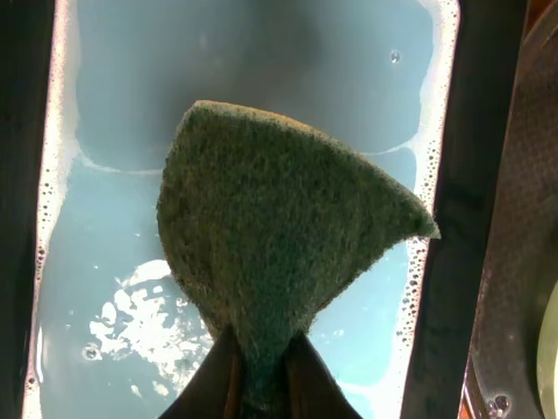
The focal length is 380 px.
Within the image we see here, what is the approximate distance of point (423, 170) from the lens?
6.99 inches

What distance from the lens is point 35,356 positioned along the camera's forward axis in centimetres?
15.8

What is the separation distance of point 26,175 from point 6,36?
50 millimetres

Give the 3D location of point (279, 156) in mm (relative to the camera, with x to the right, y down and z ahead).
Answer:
(0, -12, 86)

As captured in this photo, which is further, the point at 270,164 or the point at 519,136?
the point at 519,136

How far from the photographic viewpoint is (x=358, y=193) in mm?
89

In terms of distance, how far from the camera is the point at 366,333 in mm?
181

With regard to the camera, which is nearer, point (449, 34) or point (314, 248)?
point (314, 248)

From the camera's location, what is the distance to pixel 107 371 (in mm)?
163

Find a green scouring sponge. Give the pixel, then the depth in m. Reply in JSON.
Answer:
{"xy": [277, 238], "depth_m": 0.086}

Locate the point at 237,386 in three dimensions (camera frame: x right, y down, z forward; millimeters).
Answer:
(-8, 34, 71)

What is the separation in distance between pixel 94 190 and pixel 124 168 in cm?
1.6

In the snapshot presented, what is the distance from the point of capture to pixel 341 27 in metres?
0.167

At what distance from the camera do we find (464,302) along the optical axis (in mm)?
159

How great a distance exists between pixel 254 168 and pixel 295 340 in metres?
0.039

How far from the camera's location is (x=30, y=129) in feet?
0.471

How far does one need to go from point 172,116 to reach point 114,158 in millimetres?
30

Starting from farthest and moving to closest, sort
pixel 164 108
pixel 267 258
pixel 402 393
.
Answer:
pixel 402 393 > pixel 164 108 > pixel 267 258
